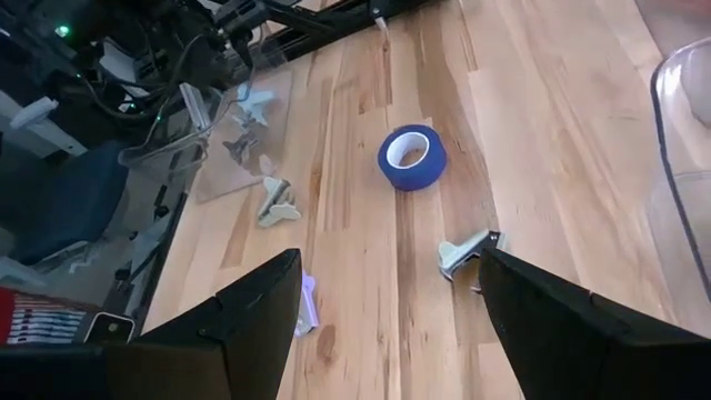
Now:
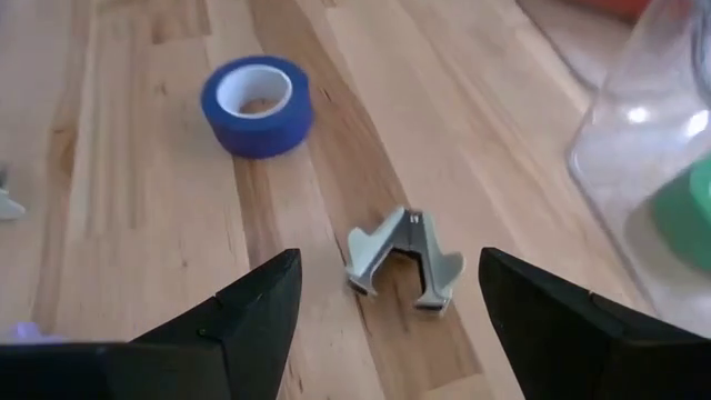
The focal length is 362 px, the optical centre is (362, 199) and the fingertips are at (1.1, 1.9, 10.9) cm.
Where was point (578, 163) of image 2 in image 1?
[656, 205]
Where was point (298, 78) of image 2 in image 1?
[433, 139]
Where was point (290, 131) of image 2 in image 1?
[427, 174]
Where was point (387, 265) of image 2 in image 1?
[471, 264]
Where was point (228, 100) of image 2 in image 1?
[392, 157]
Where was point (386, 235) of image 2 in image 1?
[471, 246]
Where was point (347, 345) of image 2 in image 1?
[441, 308]
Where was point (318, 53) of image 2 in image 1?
[458, 112]
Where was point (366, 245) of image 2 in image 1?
[452, 251]
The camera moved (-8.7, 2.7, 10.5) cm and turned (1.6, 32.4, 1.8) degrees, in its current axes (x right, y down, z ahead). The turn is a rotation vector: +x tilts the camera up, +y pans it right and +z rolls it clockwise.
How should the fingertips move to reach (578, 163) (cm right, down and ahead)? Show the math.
Same point in image 1: (656, 205)
Lens distortion: small
With the camera's turn undone = (656, 205) rotated by (-1.6, -32.4, -1.8) degrees = (405, 209)
Shift in x = 405 - 578 = -173 px
Pixels from centre = 405 - 362 = 43 px
Depth = (focal length · move right - pixels from centre · move ahead) / shift = (362 · (-8.7) - 43 · 10.5) / (-173) = (-3149.4 - 451.5) / (-173) = -3600.9 / (-173) = 20.8 cm
Right of the camera = (x - centre x) · depth / focal length = (578 - 362) · 20.8 / 362 = 12.4 cm
Down from the camera = (y - centre y) · depth / focal length = (163 - 199) · 20.8 / 362 = -2.1 cm
Offset = (right, down, depth) - fingertips = (12.4, -2.1, 20.8) - (1.1, 1.9, 10.9) = (11.3, -4.0, 9.9) cm
If I closed now, would that point be between the fingertips? no
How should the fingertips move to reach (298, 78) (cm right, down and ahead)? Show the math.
Same point in image 1: (433, 139)
Lens distortion: small
With the camera's turn undone = (433, 139) rotated by (-1.6, -32.4, -1.8) degrees = (219, 148)
Shift in x = 219 - 298 = -79 px
Pixels from centre = 219 - 362 = -143 px
Depth = (focal length · move right - pixels from centre · move ahead) / shift = (362 · (-8.7) - (-143) · 10.5) / (-79) = (-3149.4 - (-1501.5)) / (-79) = -1647.9 / (-79) = 20.9 cm
Right of the camera = (x - centre x) · depth / focal length = (298 - 362) · 20.9 / 362 = -3.7 cm
Down from the camera = (y - centre y) · depth / focal length = (78 - 199) · 20.9 / 362 = -7.0 cm
Offset = (right, down, depth) - fingertips = (-3.7, -7.0, 20.9) - (1.1, 1.9, 10.9) = (-4.8, -8.9, 10.0) cm
If I closed now, would that point be between the fingertips? no
